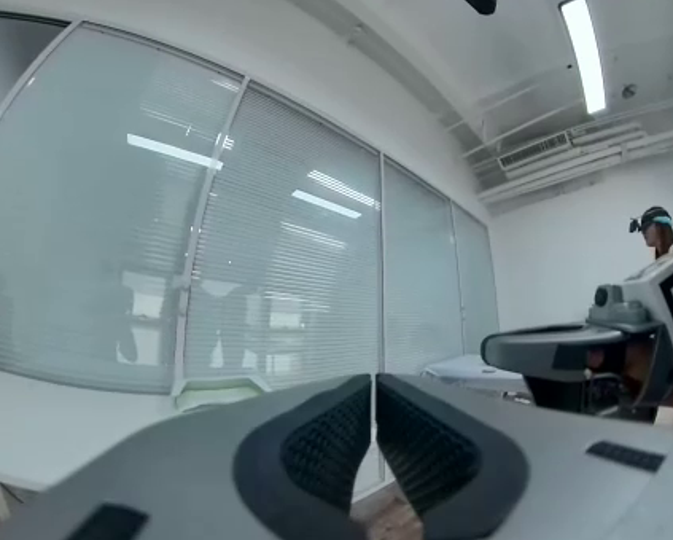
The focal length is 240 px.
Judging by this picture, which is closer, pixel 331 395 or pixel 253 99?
pixel 331 395

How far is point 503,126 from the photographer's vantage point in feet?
6.391

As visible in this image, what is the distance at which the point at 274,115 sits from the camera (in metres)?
1.076

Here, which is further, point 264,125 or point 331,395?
point 264,125

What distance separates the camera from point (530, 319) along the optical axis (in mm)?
1972

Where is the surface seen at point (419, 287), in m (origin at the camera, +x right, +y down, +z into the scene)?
(0.525, 0.116, 1.466)

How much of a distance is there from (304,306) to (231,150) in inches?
29.74

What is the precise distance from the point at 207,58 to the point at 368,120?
103.7 cm

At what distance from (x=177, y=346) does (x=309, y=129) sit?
1.172m

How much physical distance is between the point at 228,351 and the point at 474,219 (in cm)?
233.1

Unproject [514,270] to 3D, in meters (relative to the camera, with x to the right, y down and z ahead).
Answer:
(1.900, 0.022, 2.145)

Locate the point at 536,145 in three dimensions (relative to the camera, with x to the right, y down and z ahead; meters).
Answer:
(2.207, -1.396, 1.908)

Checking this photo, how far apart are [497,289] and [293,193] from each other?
2.332 m

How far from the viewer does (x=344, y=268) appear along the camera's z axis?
120.4cm

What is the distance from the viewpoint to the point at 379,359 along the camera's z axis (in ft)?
4.080

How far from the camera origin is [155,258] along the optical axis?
0.778 meters

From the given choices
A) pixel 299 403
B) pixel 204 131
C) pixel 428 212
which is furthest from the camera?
pixel 428 212

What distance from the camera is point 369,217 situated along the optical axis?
134.0 centimetres

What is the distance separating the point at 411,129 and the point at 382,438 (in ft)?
6.977

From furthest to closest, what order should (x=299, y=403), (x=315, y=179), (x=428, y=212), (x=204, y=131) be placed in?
(x=428, y=212), (x=315, y=179), (x=204, y=131), (x=299, y=403)

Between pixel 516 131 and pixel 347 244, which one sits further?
pixel 516 131

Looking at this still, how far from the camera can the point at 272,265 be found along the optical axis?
3.334 ft

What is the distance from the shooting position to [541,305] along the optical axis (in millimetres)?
1920
